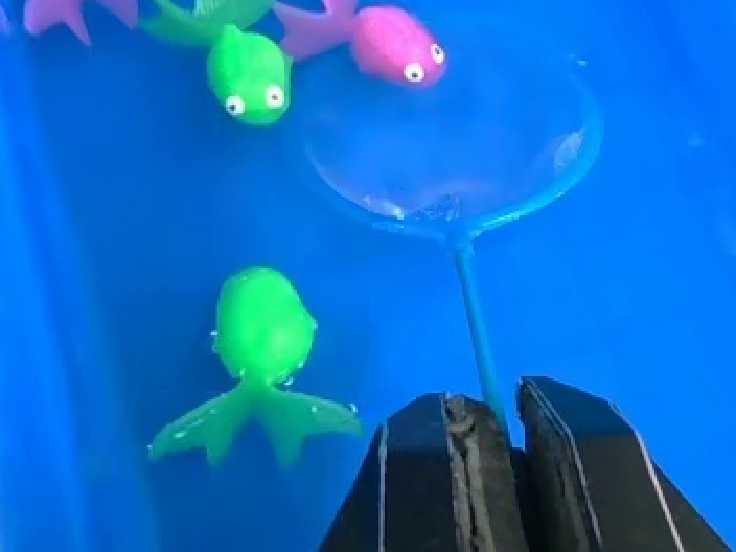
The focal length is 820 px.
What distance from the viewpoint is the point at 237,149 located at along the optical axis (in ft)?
0.59

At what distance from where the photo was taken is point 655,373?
0.578 feet

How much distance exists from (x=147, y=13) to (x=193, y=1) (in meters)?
0.01

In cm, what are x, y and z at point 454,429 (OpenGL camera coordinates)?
(0.9, -1.5, -8.0)

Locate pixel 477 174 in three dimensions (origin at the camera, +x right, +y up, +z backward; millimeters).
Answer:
(24, 22, -183)

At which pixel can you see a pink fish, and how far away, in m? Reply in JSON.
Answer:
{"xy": [394, 47], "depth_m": 0.187}

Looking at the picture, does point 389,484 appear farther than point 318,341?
No

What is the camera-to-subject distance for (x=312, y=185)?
0.588ft

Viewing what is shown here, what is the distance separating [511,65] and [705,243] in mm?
63

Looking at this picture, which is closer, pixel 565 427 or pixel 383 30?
pixel 565 427

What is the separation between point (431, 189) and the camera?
179 mm

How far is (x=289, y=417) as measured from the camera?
0.15m

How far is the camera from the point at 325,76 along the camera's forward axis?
19.1 centimetres

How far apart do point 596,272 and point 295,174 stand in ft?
0.23

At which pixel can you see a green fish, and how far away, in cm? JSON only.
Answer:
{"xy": [262, 325], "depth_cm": 15.1}

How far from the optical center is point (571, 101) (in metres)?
0.20

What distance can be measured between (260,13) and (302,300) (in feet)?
0.22

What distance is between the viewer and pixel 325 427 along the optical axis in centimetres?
14.7
